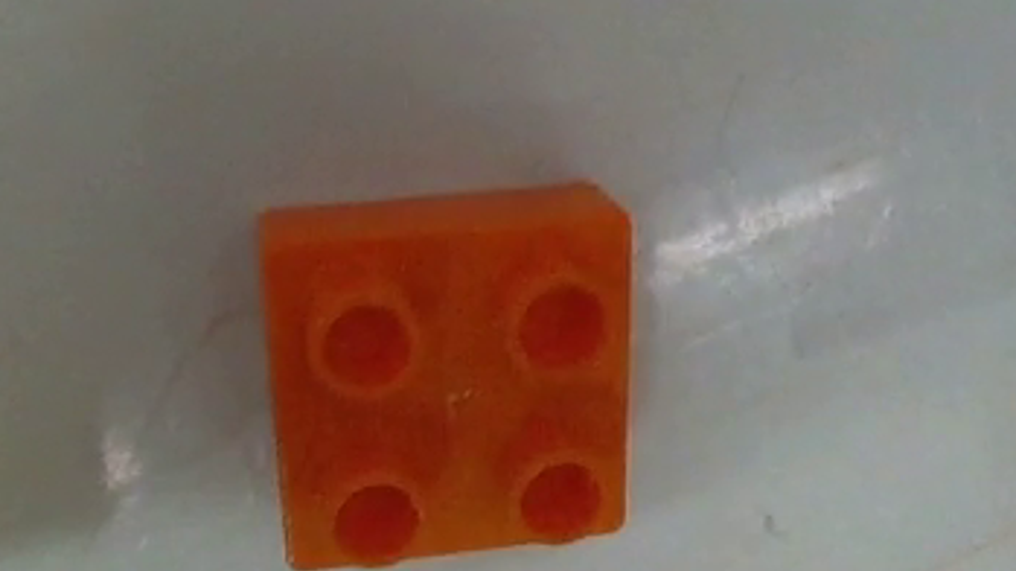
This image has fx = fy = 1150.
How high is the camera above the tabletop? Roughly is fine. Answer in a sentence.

It's 98 mm up.

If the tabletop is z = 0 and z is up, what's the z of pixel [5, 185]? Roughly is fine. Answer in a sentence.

Its height is 0 mm.

